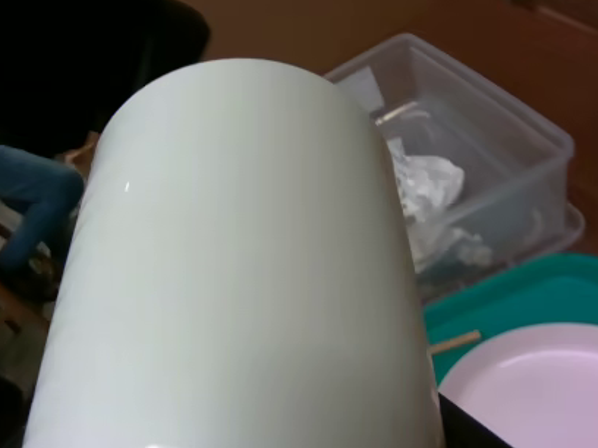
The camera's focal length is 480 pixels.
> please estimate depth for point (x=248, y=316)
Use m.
I'd say 0.061 m.
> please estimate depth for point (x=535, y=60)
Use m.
I'd say 0.651 m.
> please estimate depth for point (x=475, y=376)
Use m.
I'd say 0.388 m.
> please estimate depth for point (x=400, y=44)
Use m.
I'd say 0.615 m.
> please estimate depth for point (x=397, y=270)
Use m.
I'd say 0.080 m.
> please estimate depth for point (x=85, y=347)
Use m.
I'd say 0.062 m.
